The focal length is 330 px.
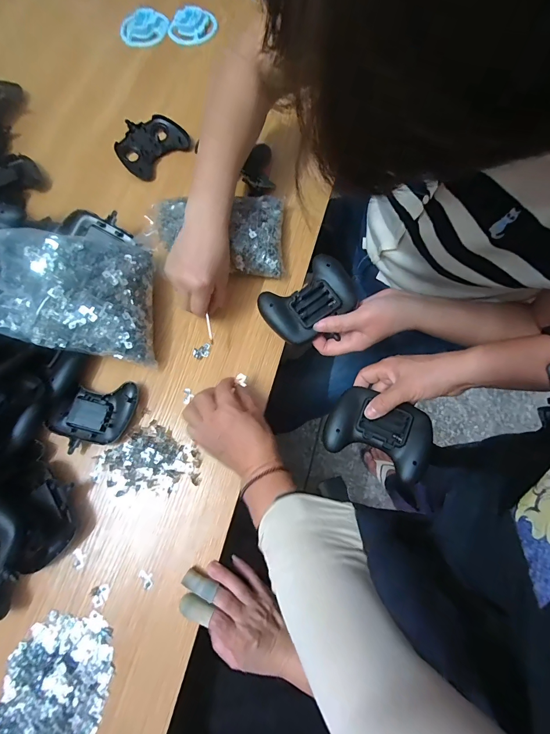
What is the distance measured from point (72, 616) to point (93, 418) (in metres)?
0.246

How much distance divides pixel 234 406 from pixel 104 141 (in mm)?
552

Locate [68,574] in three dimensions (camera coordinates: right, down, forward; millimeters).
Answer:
(-264, 266, 421)

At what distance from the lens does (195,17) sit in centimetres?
64.3

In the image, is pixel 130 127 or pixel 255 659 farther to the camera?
pixel 130 127

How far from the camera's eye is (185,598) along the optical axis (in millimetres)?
402

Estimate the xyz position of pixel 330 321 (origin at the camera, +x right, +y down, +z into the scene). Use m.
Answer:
(0.070, -0.057, 0.413)

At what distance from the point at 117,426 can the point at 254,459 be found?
22.2 cm

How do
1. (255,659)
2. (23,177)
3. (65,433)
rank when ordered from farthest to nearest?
1. (23,177)
2. (65,433)
3. (255,659)

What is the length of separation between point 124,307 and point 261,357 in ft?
0.649

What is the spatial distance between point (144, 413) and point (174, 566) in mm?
203

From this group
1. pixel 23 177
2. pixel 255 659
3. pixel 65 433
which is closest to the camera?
pixel 255 659

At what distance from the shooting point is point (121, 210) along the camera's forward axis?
56.4cm

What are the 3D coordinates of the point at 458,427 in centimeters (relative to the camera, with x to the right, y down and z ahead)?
(67.5, 22.4, 121.1)

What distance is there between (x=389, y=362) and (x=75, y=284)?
1.307ft

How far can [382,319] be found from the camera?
0.403 meters

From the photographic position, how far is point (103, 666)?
0.395 meters

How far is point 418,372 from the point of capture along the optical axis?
361mm

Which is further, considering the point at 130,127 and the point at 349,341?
the point at 130,127

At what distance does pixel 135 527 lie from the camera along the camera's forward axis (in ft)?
1.421

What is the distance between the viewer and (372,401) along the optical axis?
39.2 cm

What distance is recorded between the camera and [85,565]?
1.389 feet

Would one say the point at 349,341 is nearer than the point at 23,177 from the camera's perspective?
Yes
